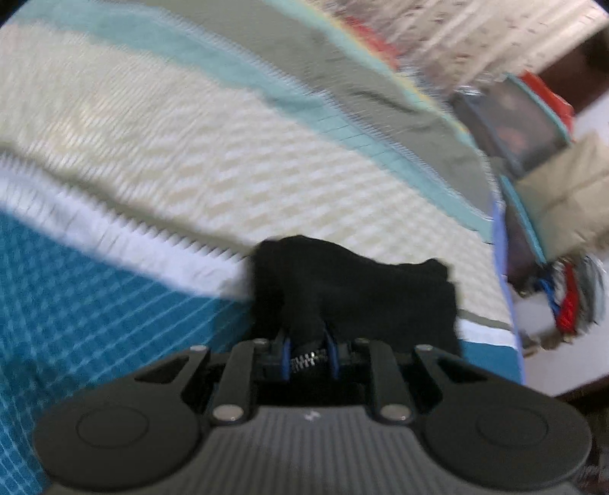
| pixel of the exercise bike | not visible |
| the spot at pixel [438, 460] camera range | 1.7 inches |
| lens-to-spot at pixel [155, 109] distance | 9.1 inches |
